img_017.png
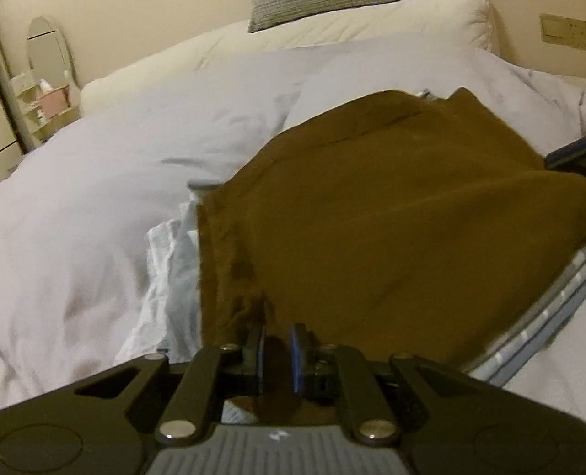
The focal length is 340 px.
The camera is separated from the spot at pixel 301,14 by 739 millimetres.
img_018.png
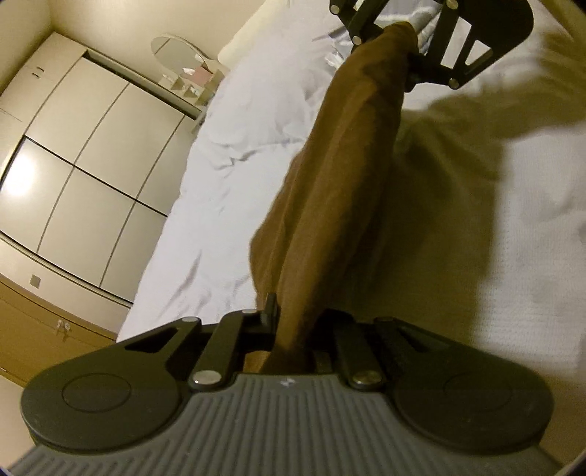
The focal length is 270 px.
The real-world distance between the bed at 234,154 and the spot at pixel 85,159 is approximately 2340 millimetres.
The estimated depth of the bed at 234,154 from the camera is 701 millimetres.
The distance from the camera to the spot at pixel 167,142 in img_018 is 2547 millimetres.
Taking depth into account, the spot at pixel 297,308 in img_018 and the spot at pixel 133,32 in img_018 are 2785 millimetres apart.
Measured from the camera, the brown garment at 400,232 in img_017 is 163 millimetres away.
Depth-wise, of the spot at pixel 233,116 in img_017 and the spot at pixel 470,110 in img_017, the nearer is the spot at pixel 470,110 in img_017.
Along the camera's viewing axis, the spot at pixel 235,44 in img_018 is 1346 millimetres out.
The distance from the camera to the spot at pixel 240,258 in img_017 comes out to 189 millimetres.
